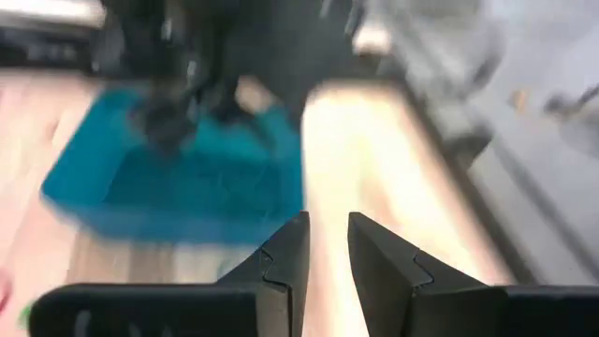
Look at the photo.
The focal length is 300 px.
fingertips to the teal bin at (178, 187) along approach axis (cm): 17.8
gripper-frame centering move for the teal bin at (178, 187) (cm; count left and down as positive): 13.2, 6.5
